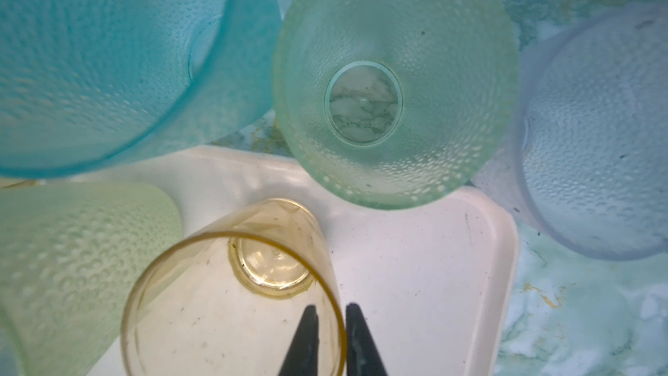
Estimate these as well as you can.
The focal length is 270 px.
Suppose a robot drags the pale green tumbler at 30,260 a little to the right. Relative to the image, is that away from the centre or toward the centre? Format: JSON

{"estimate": "toward the centre"}

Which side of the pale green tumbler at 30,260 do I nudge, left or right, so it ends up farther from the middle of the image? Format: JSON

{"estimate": "right"}

